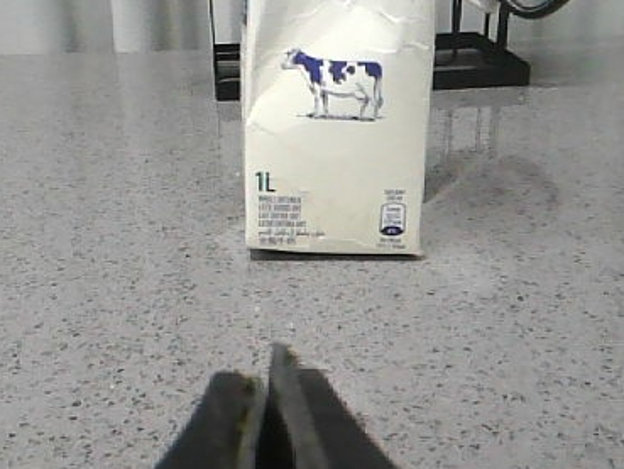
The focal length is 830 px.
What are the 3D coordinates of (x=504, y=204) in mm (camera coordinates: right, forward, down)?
(93, 410, -15)

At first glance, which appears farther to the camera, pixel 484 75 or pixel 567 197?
pixel 484 75

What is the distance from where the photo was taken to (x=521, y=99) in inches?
22.81

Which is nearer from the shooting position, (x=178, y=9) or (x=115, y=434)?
(x=115, y=434)

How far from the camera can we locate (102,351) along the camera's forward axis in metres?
0.288

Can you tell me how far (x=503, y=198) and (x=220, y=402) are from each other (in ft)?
1.092

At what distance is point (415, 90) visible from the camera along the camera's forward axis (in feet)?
1.040

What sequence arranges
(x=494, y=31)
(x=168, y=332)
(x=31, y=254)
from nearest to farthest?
(x=168, y=332) < (x=31, y=254) < (x=494, y=31)

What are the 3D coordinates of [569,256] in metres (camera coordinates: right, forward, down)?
(0.106, 0.355, 0.009)

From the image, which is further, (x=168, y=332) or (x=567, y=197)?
(x=567, y=197)

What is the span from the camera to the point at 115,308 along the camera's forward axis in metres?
0.316

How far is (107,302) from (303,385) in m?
0.228

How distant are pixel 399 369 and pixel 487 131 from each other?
274 mm

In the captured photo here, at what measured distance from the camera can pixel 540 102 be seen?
0.570 meters

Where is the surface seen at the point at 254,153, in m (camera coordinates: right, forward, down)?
(-0.023, 0.330, -0.032)

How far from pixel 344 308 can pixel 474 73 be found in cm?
34.8

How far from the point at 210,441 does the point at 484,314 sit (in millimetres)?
233

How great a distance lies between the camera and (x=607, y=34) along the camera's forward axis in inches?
30.36

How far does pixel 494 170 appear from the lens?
45.2cm

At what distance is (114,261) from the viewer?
1.161ft

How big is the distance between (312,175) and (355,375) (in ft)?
0.302

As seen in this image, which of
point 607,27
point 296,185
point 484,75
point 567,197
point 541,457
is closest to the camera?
point 541,457

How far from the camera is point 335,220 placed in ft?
1.122
